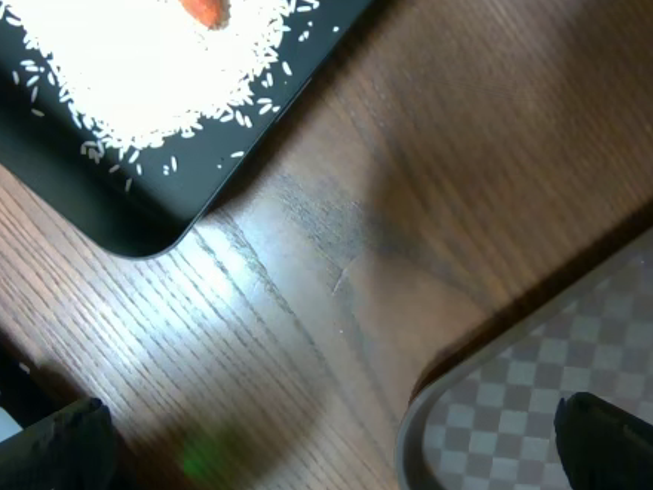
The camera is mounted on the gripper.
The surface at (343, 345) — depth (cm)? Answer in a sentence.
Looking through the camera, the surface at (343, 345) is about 23.2 centimetres away.
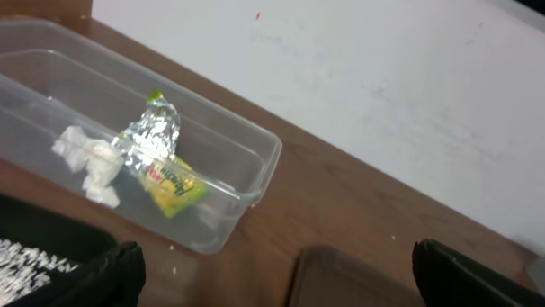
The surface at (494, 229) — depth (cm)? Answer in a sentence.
Looking through the camera, the surface at (494, 229) is about 63.9 centimetres away.
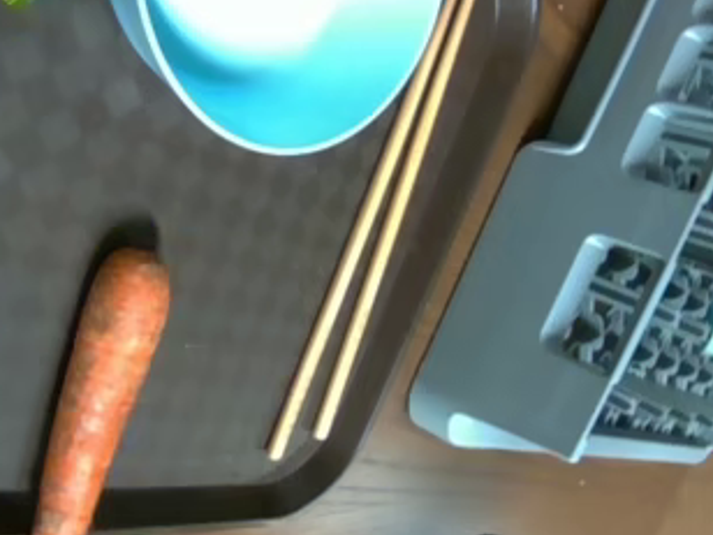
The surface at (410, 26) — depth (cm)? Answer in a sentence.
Looking through the camera, the surface at (410, 26) is about 27.3 centimetres away.
